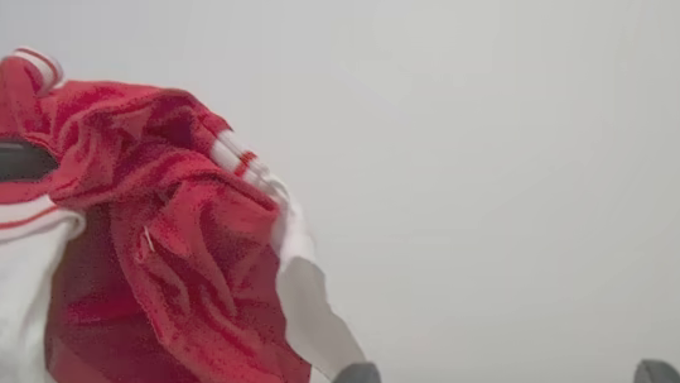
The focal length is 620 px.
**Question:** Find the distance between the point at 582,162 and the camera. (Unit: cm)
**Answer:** About 48.1 cm from the camera.

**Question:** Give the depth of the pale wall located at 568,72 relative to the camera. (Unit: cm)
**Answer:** The depth is 47.0 cm.

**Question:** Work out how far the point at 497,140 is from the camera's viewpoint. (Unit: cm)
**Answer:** Somewhere near 50.6 cm.

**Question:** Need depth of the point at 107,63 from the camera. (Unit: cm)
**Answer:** Roughly 62.6 cm.

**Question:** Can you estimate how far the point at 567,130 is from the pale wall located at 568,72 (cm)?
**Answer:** Best guess: 4.5 cm.

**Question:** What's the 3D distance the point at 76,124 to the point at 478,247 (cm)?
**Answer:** That's roughly 35.9 cm.

